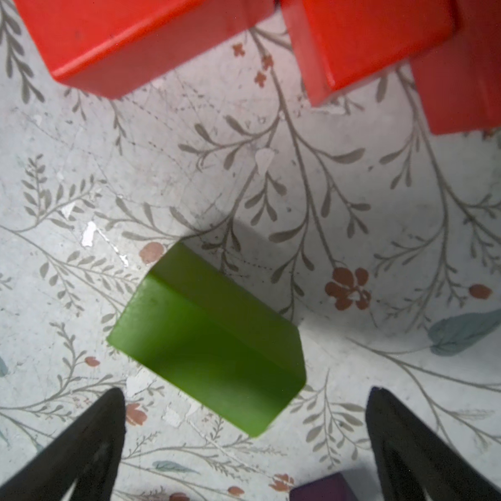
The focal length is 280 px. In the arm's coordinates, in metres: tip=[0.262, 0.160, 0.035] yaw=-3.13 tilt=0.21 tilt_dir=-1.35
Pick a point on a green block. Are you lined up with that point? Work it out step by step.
Green block: pixel (208, 342)
Spot straight below the gripper: (251, 406)
Gap right in the image ~ -0.014 m
Gap up in the image ~ 0.023 m
Image right, in the arm's axes = (cos(yaw), sin(yaw)) = (cos(-3.13), sin(-3.13)) = (-1.000, -0.012)
Image up, in the arm's axes = (-sin(yaw), cos(yaw)) = (0.012, -1.000)
Move = gap right * image right + gap up * image up = -0.014 * (-1.000, -0.012) + 0.023 * (0.012, -1.000) = (0.014, -0.023) m
Target = tip + move = (0.262, 0.160) + (0.014, -0.023) = (0.276, 0.137) m
Length of the move = sqrt(0.014**2 + (-0.023)**2) = 0.027 m
Lined up (within 0.02 m)? 0.027 >= 0.02, so no
